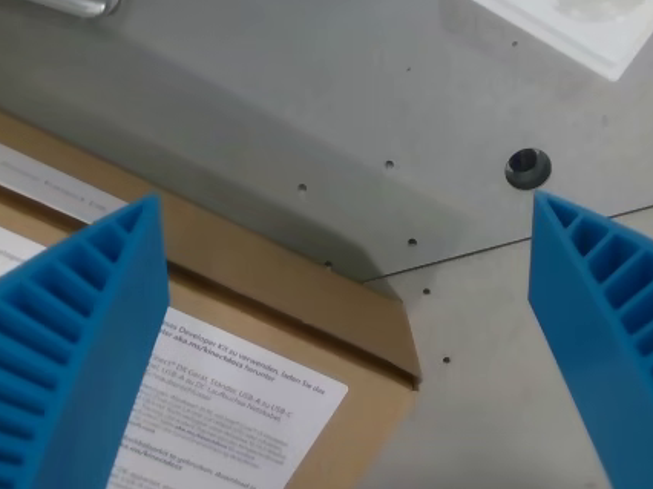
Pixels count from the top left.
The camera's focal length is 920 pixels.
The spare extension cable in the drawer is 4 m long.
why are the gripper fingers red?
They're blue, not red.
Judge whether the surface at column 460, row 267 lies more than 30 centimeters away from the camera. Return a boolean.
true
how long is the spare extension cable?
The spare extension cable is 4 m long.
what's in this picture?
A wrist or gripper camera view between two blue fingers, showing a cardboard box with printed labels on a grey surface with small holes, plus part of a white item at the top right.
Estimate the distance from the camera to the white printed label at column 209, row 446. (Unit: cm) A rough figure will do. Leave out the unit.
36
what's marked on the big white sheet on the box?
Lines of dark printed text
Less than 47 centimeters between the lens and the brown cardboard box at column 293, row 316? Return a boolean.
true
